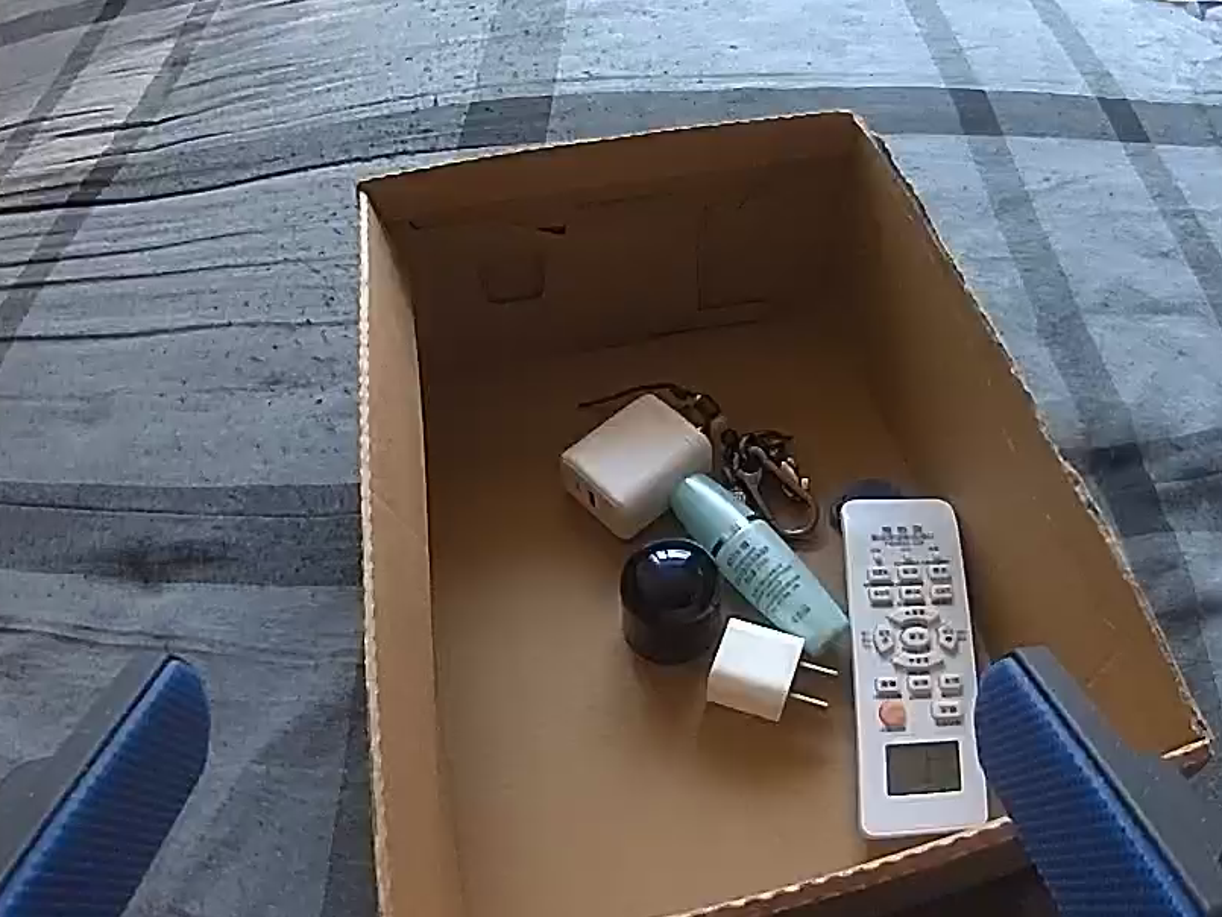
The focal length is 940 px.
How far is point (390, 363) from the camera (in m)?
0.33
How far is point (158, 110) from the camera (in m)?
0.65
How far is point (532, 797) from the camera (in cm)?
31.2
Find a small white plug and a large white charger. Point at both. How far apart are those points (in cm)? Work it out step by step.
Small white plug: at (755, 670), depth ≈ 31.1 cm
Large white charger: at (633, 463), depth ≈ 37.1 cm
Gap across the image ≈ 7.9 cm
Depth gap = 37.1 − 31.1 = 6.0 cm
Straight-line distance = √(gap across the image² + depth gap²) = √(7.9² + 6.0²) = 9.9 cm
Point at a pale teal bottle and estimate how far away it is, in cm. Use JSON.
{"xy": [759, 570], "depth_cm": 34.0}
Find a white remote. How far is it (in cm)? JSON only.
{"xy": [911, 661], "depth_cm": 31.3}
